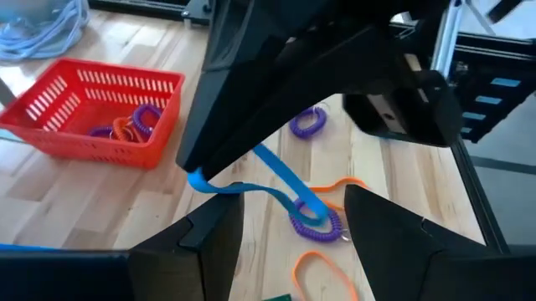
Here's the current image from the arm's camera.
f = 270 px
What's the fingertip-to-target distance if the target is the red basket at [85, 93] in inches? Format: JSON
Answer: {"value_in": 13.8}
Report fingertip-to-purple coil at [304, 133] range. (Unit: inches) Format: JSON
Answer: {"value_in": 9.3}
